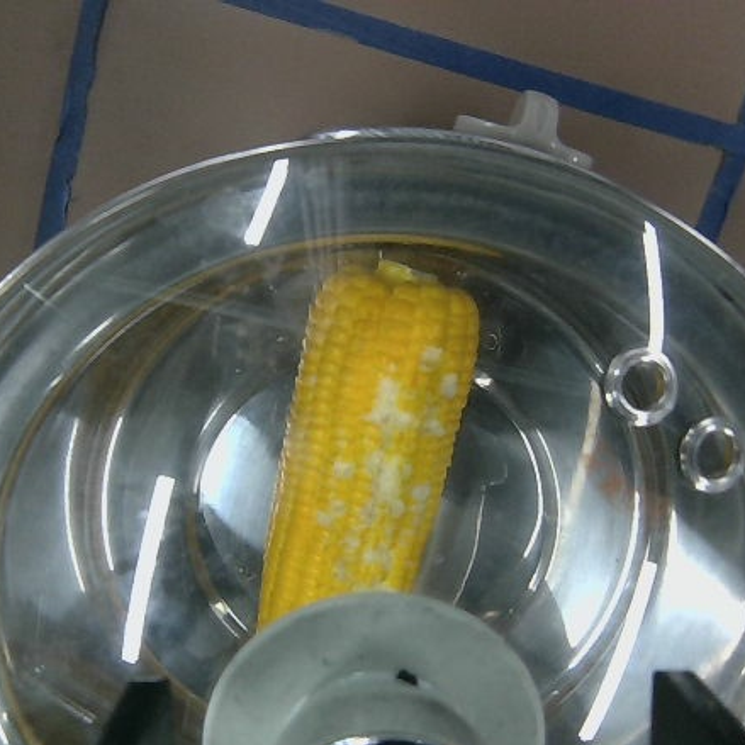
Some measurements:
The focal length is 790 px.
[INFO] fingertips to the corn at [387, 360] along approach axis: 6 centimeters.
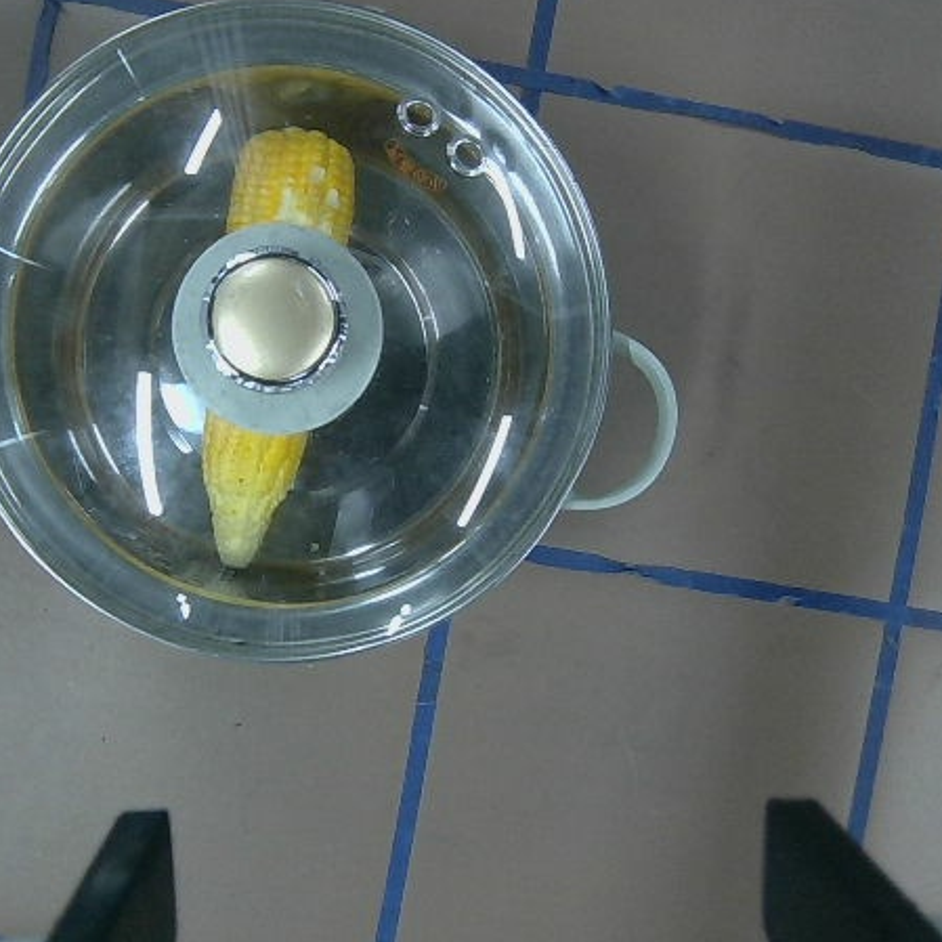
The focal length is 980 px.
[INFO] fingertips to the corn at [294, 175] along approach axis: 25 centimeters.
